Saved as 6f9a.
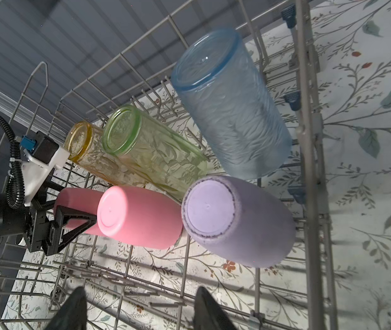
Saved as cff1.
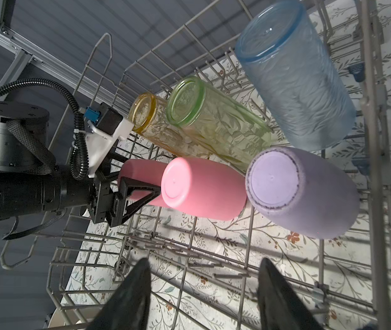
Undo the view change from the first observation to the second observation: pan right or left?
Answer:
right
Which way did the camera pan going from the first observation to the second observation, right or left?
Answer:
left
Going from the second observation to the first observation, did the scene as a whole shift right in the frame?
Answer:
no
